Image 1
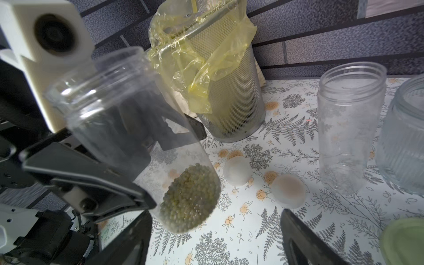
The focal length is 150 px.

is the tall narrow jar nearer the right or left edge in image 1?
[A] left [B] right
B

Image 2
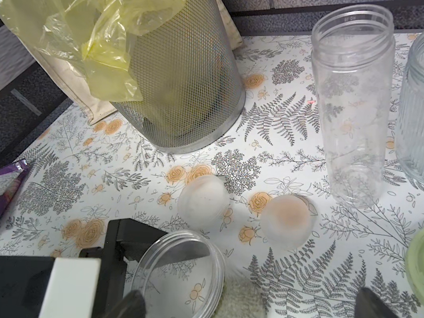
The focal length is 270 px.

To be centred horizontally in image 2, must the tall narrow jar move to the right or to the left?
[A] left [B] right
A

